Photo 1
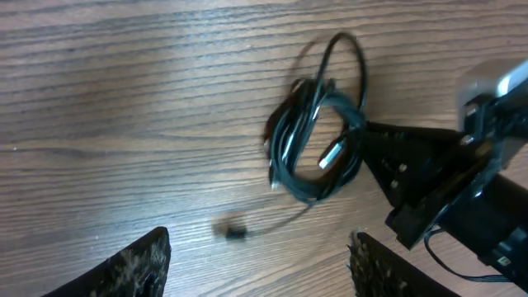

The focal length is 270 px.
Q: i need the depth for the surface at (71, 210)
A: 0.204 metres
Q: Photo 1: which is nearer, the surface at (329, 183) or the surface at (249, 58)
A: the surface at (249, 58)
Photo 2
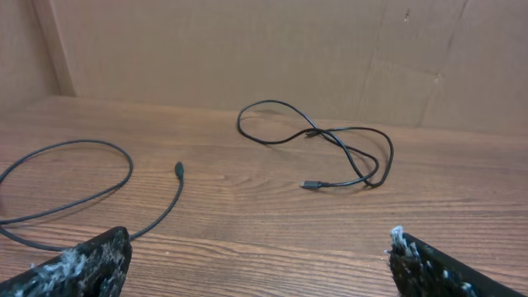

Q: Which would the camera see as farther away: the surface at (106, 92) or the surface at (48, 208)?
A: the surface at (106, 92)
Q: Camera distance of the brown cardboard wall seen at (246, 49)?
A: 0.559 metres
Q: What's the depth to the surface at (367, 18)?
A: 0.513 metres
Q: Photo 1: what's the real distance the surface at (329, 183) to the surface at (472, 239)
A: 0.128 metres
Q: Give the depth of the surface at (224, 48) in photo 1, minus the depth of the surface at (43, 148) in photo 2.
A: -0.235 metres
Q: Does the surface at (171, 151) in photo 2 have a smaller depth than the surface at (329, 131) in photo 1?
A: no
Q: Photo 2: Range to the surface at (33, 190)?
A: 0.353 metres
